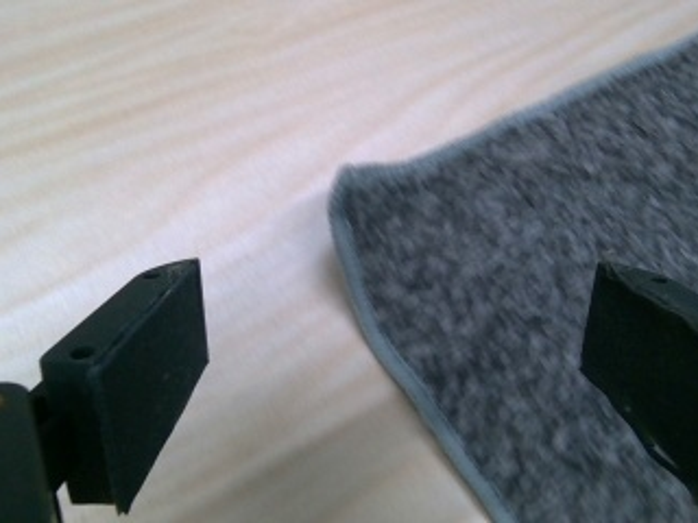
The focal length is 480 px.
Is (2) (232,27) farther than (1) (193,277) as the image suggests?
Yes

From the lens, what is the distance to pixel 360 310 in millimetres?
140

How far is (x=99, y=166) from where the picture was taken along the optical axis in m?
0.15

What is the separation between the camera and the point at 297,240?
5.80 inches

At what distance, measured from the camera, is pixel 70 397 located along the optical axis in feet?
0.21

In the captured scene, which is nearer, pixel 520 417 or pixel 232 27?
pixel 520 417

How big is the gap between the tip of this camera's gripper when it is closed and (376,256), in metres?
0.03

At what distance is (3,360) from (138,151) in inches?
2.85

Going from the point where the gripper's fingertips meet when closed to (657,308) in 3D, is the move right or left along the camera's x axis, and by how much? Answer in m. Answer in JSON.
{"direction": "right", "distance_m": 0.039}

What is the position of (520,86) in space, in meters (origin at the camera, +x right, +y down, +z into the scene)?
(0.068, -0.070, 0.187)

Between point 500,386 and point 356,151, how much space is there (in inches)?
3.53

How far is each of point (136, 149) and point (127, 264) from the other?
4.1cm

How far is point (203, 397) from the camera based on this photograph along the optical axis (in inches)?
4.92

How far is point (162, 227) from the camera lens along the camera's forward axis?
144 mm

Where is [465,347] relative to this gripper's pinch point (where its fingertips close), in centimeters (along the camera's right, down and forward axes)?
(2.4, 1.8, 2.5)

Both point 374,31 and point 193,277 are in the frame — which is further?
point 374,31

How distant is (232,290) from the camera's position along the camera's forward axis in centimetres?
13.8

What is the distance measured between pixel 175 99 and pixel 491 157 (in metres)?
0.11

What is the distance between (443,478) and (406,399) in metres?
0.02

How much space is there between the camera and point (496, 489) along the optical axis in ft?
0.40

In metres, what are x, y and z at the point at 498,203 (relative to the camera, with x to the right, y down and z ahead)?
(0.051, -0.020, 0.161)

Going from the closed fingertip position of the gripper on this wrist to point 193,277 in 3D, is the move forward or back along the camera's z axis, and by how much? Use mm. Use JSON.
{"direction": "back", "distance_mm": 23}

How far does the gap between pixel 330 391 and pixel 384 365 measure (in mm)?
17

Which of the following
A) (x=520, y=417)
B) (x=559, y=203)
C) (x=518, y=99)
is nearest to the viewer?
(x=520, y=417)

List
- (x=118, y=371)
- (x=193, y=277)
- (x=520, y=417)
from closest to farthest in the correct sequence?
(x=118, y=371) < (x=193, y=277) < (x=520, y=417)

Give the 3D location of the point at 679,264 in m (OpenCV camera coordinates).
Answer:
(0.112, 0.001, 0.158)

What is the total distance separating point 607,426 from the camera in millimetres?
133
